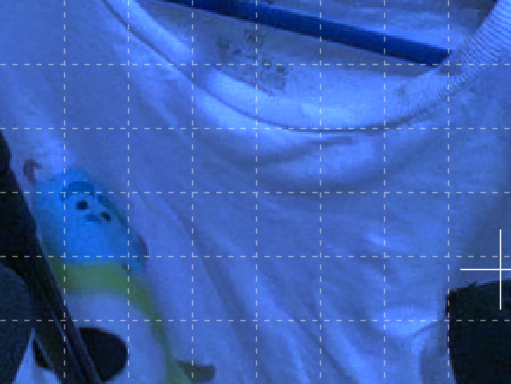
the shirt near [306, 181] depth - 31cm
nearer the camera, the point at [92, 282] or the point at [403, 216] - the point at [403, 216]
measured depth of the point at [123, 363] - 52cm
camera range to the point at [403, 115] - 27cm
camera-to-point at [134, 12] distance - 30cm
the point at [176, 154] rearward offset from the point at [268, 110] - 5cm
